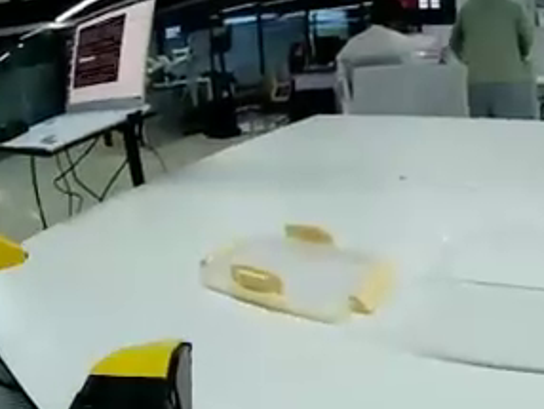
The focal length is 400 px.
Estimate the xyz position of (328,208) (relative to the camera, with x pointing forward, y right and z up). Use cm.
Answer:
(56.9, 8.0, -0.5)

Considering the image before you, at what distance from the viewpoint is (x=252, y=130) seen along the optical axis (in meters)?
4.935

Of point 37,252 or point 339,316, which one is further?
point 37,252

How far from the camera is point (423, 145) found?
83.5 centimetres

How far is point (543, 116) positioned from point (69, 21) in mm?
6267

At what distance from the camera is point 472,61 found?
7.325 feet

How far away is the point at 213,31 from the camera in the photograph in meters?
5.329

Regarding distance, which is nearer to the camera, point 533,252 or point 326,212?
point 533,252

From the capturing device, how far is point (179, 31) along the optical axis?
17.909 ft

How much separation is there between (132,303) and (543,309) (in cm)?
39.5

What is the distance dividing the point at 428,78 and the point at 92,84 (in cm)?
119.5

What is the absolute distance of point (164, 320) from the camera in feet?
1.204

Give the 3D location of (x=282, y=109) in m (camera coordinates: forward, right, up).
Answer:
(5.145, 0.115, 1.229)

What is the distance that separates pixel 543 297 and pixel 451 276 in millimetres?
93

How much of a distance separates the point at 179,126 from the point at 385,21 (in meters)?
3.475

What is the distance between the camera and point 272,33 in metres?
5.236

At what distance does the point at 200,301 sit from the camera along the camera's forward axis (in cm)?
39.1

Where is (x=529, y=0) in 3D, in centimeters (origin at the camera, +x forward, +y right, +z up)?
(400.2, 327.5, 272.1)

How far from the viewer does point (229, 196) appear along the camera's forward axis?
0.673m

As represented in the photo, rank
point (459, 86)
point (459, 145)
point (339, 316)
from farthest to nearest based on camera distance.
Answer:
1. point (459, 86)
2. point (459, 145)
3. point (339, 316)

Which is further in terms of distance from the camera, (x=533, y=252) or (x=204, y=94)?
(x=204, y=94)

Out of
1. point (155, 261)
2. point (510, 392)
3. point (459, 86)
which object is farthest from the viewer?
point (459, 86)

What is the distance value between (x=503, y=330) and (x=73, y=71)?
3.592 feet
